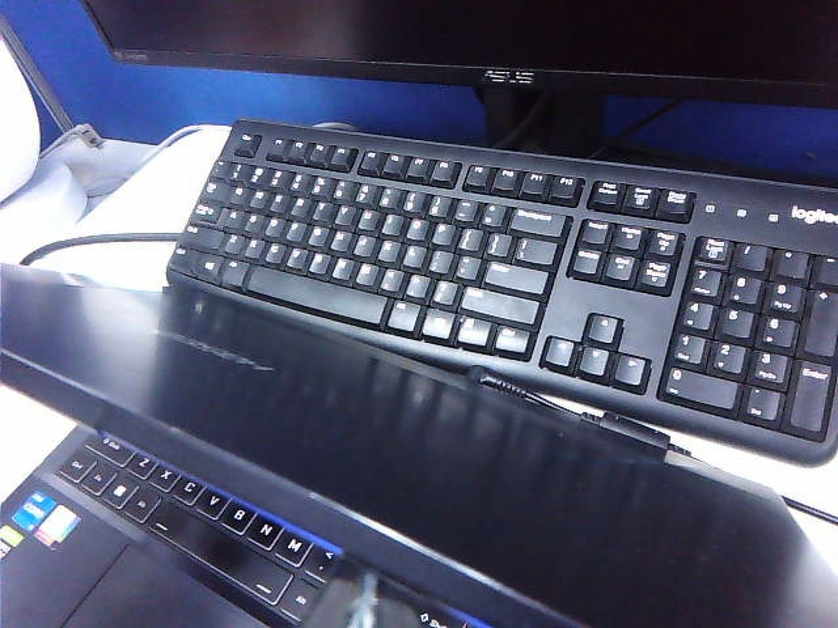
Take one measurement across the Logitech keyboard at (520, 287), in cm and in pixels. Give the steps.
True size ≈ 14.1 cm
Endpoints: (498, 371), (555, 157)
Size in pixels = √((555 - 498)² + (371 - 157)²) = 221 px
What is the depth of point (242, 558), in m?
0.289
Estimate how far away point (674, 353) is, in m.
0.316
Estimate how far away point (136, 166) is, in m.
0.736
